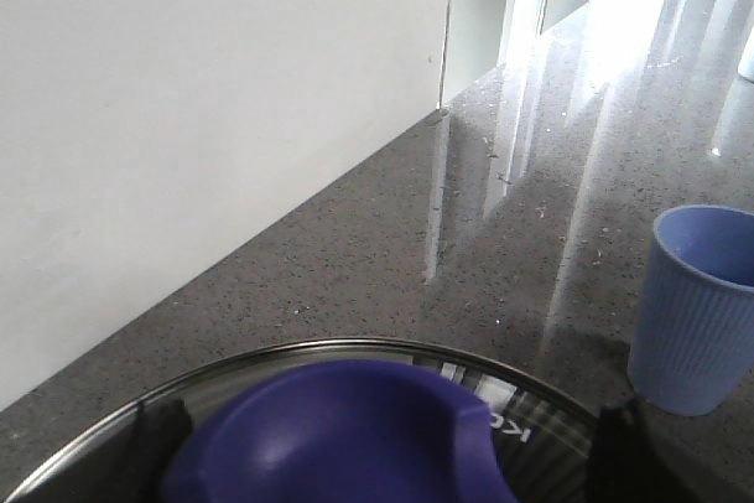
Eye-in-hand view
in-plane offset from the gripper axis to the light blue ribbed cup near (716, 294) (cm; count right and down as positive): 16.0, 4.5
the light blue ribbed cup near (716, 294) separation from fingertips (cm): 24.6
